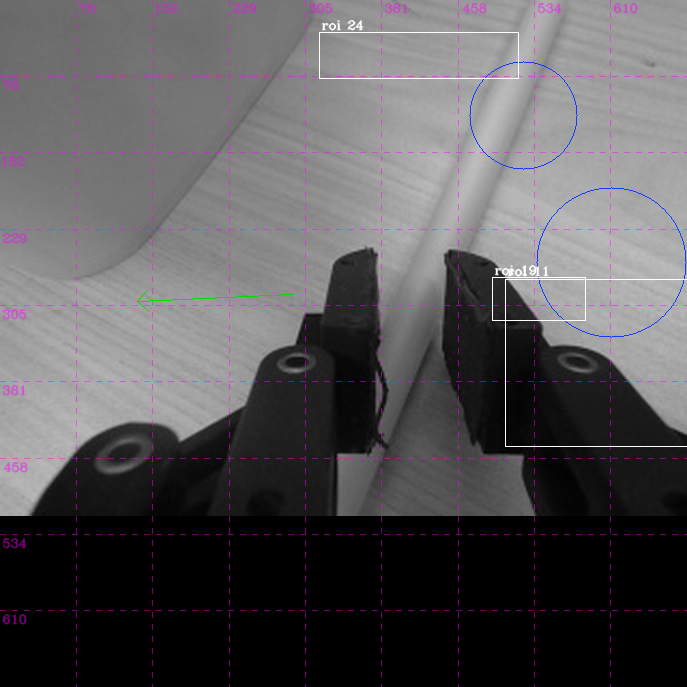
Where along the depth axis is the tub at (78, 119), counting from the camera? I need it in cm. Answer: About 10.1 centimeters.
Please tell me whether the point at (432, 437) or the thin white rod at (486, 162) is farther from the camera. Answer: The thin white rod at (486, 162).
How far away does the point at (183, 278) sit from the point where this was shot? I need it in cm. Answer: About 13.2 centimeters.
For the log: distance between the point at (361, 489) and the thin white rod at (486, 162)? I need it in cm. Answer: About 9.2 centimeters.
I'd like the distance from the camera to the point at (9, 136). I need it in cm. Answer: About 9.2 centimeters.
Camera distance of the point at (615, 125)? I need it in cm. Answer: About 13.7 centimeters.
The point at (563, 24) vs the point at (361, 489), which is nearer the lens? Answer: The point at (361, 489).
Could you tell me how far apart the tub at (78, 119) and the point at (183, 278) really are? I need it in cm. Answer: About 4.8 centimeters.
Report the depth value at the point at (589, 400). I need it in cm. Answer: About 5.8 centimeters.
